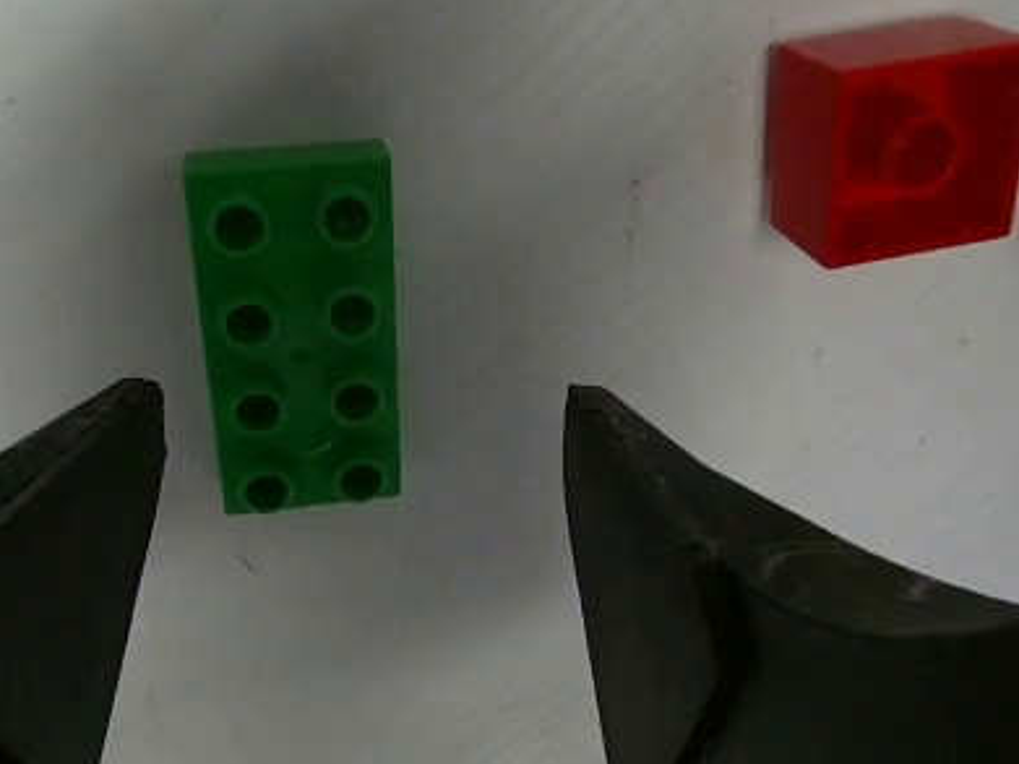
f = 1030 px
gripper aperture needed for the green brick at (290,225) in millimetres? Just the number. 31
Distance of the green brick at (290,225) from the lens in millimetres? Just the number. 157
